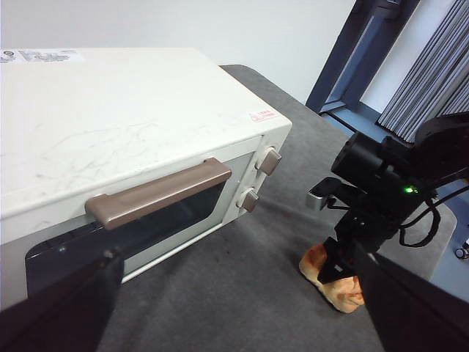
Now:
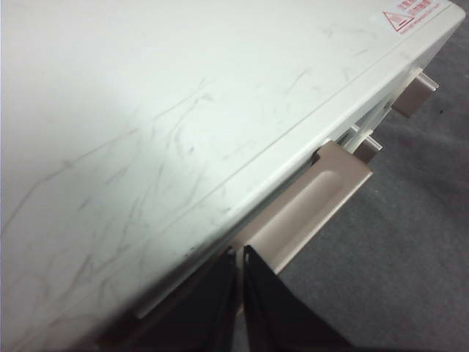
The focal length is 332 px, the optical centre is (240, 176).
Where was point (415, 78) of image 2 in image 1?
[270, 152]
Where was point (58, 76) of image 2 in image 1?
[84, 103]
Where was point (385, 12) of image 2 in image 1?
[250, 113]
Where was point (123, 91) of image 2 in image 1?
[115, 114]
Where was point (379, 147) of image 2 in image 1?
[256, 198]
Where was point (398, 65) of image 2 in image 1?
[250, 133]
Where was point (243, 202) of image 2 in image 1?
[165, 160]
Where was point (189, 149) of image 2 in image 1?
[143, 139]
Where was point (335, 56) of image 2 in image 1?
[220, 123]
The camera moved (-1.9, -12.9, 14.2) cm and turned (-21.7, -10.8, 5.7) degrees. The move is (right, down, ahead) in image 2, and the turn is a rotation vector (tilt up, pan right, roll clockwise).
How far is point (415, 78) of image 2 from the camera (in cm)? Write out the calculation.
Match in image 1: (270, 152)
Lens distortion: small
Corrected for the turn = (270, 152) rotated by (21.7, 10.8, -5.7) degrees = (333, 4)
Disparity in x = 333 - 415 = -82 px
Pixels from centre = 333 - 240 = 93 px
Depth = (focal length × move right - pixels from centre × move ahead) / disparity = (332 × (-1.9) - 93 × 14.2) / (-82) = (-630.8 - 1320.6) / (-82) = -1951.4 / (-82) = 23.8 cm
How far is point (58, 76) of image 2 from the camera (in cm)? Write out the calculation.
Match in image 1: (84, 103)
Lens distortion: small
Corrected for the turn = (84, 103) rotated by (21.7, 10.8, -5.7) degrees = (124, -21)
Disparity in y = -21 - 76 = -97 px
Pixels from centre = -21 - 176 = -197 px
Depth = (focal length × move down - pixels from centre × move ahead) / disparity = (332 × (-12.9) - (-197) × 14.2) / (-97) = (-4282.8 - (-2797.4)) / (-97) = -1485.4 / (-97) = 15.3 cm
